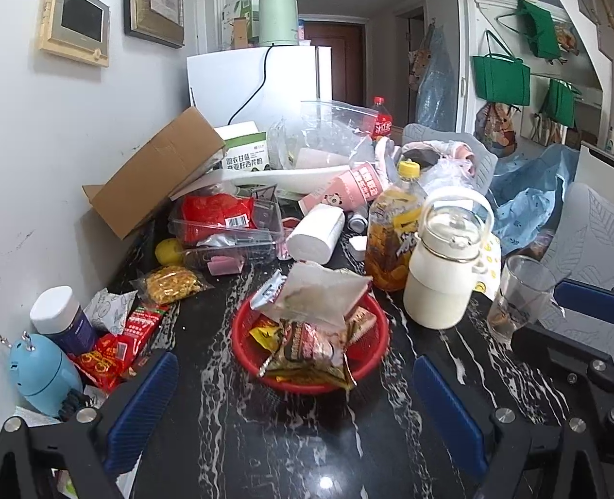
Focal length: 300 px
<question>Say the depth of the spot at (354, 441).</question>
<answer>25.8 cm, roughly.</answer>
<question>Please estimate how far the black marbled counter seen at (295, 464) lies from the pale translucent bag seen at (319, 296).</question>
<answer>About 17.1 cm apart.</answer>
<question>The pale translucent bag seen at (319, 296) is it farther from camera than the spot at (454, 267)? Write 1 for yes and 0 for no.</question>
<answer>0</answer>
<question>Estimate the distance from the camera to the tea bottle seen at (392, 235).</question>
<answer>Approximately 40.8 cm.</answer>
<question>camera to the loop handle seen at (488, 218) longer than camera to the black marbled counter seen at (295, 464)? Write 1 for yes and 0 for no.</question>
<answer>1</answer>
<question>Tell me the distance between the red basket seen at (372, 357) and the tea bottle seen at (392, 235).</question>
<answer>18.4 cm or so.</answer>
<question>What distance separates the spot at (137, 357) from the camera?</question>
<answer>It's 33.2 cm away.</answer>
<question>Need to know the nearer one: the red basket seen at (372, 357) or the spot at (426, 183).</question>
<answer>The red basket seen at (372, 357) is nearer the lens.</answer>
